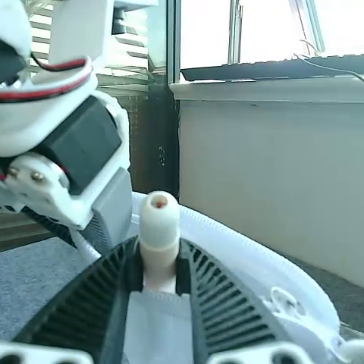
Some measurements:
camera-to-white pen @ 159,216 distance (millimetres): 110
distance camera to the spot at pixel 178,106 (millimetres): 706
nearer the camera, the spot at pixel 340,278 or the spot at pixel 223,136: spot at pixel 340,278
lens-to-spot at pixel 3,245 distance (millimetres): 612
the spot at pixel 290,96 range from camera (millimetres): 486
